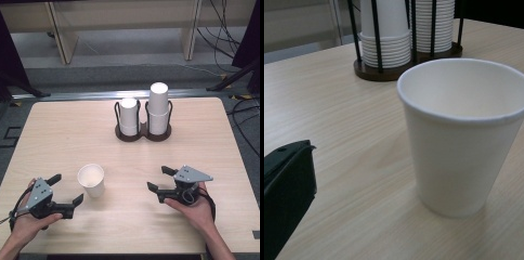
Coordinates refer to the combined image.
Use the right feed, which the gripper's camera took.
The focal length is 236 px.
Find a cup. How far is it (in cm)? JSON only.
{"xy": [468, 130], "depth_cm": 11.3}
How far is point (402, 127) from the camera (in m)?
0.26
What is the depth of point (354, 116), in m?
0.28
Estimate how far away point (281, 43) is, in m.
1.46
